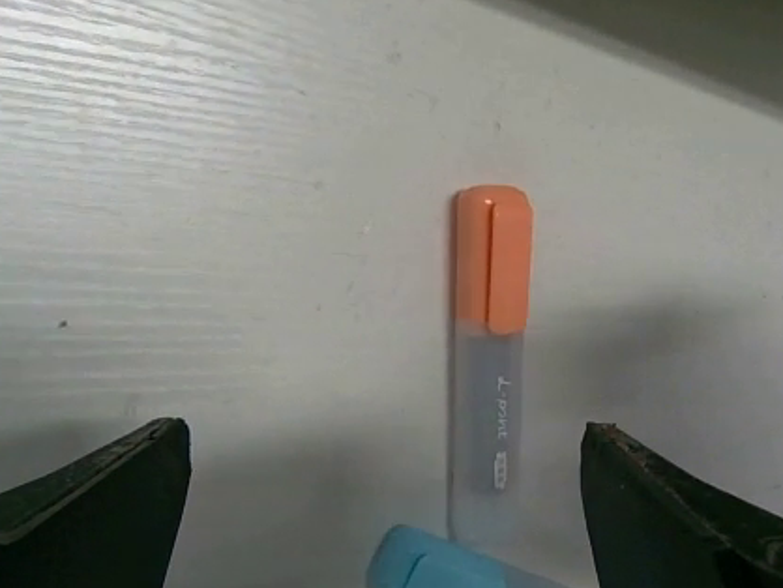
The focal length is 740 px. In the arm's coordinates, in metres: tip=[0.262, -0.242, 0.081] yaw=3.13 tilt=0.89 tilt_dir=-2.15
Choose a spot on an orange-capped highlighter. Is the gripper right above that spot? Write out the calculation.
Orange-capped highlighter: at (493, 216)
Spot straight below the gripper: (254, 380)
Gap right in the image ≈ 0.068 m
Gap up in the image ≈ 0.045 m
Image right, in the arm's axes = (cos(yaw), sin(yaw)) = (cos(3.13), sin(3.13)) = (-1.000, 0.012)
Image up, in the arm's axes = (-sin(yaw), cos(yaw)) = (-0.012, -1.000)
Move = gap right × image right + gap up × image up = 0.068 × (-1.000, 0.012) + 0.045 × (-0.012, -1.000) = (-0.069, -0.044) m
Target = tip + move = (0.262, -0.242) + (-0.069, -0.044) = (0.193, -0.286) m
Length of the move = √((-0.069)² + (-0.044)²) = 0.082 m
Lined up (within 0.02 m)? 0.082 ≥ 0.02, so no
